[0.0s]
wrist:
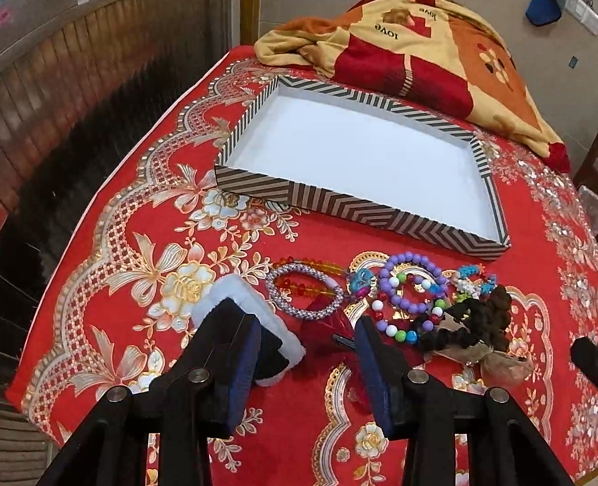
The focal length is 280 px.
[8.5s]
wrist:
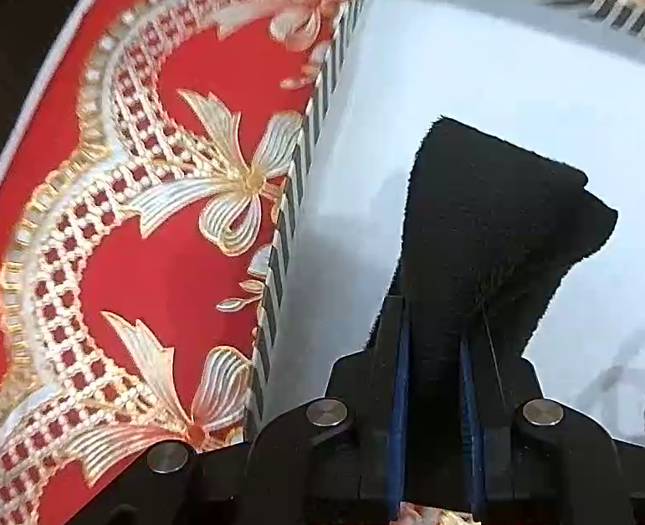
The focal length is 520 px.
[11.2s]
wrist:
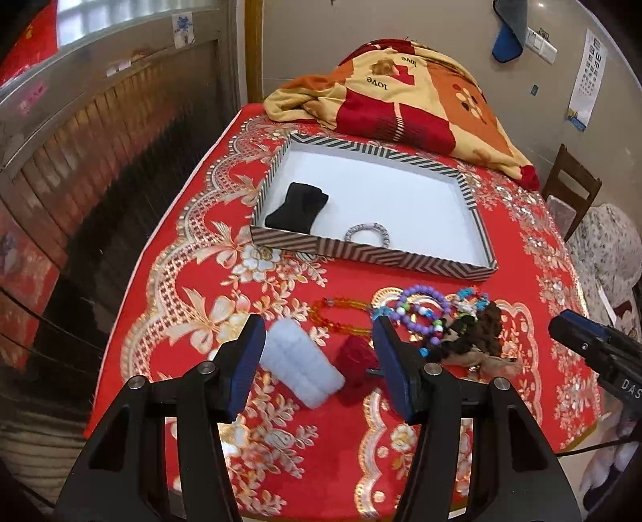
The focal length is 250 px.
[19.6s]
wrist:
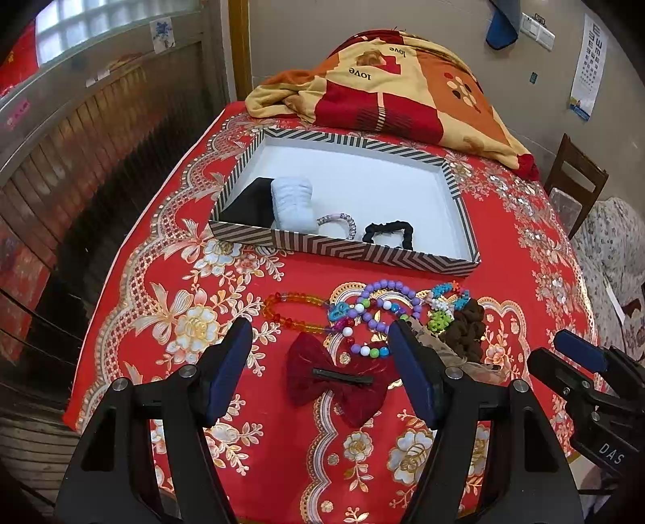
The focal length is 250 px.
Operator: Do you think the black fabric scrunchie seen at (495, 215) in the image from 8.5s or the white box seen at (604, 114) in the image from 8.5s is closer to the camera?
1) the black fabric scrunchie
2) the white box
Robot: 1
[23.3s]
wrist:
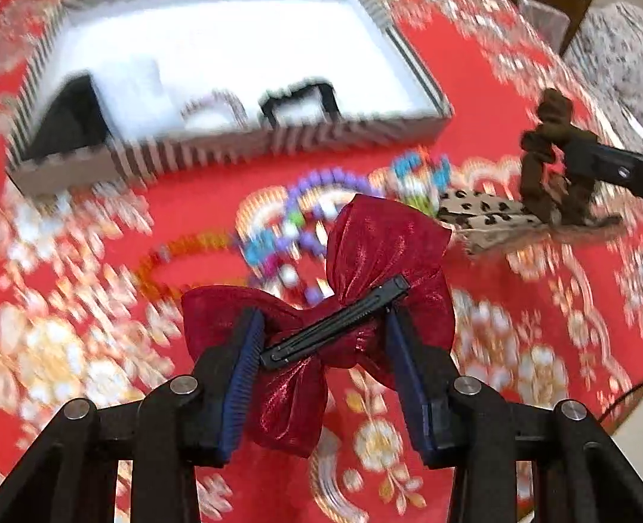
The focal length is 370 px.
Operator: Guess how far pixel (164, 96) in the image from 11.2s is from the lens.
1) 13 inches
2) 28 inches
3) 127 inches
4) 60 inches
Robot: 1
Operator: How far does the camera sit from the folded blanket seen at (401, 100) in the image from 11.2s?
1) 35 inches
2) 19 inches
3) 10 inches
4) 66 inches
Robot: 2
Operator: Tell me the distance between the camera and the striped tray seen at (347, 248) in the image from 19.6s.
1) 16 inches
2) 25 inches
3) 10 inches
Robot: 3
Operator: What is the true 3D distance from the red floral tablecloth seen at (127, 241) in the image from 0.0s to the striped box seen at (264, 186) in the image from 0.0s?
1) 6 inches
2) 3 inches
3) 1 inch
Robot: 1
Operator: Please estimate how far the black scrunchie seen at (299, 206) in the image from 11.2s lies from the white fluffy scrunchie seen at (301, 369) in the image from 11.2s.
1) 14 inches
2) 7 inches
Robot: 2
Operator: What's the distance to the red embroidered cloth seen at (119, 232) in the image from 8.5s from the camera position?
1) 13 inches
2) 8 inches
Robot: 2
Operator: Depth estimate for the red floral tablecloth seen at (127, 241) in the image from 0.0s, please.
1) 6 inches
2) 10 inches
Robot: 2
